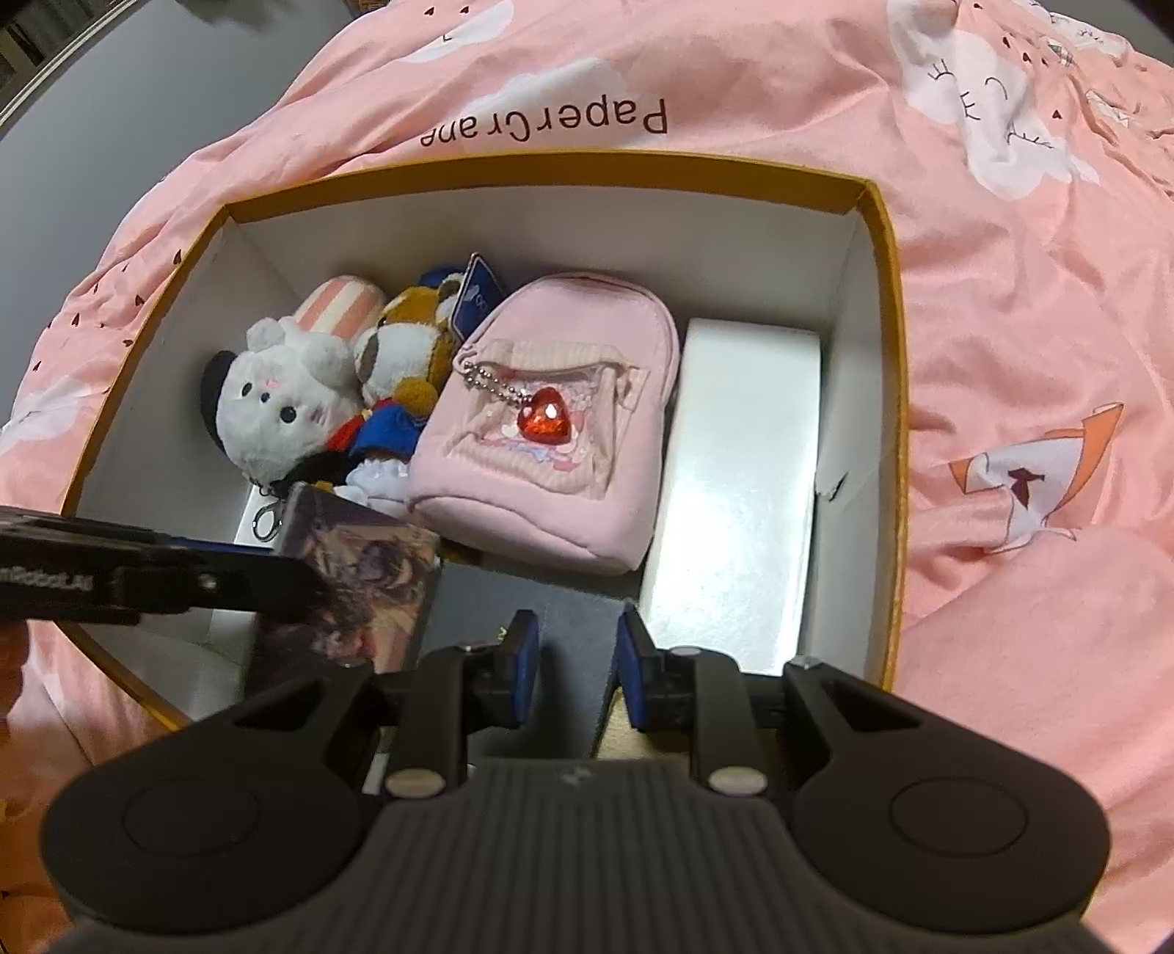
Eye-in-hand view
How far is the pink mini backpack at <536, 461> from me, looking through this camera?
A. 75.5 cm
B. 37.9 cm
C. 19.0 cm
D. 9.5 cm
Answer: C. 19.0 cm
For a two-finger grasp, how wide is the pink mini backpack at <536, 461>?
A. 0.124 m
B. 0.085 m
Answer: B. 0.085 m
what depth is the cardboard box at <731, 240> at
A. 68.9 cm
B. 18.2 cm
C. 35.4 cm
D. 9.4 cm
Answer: B. 18.2 cm
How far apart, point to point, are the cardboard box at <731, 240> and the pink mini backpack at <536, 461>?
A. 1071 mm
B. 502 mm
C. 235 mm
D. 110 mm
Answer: D. 110 mm
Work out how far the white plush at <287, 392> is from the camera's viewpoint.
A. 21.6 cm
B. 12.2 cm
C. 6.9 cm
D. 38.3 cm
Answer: A. 21.6 cm
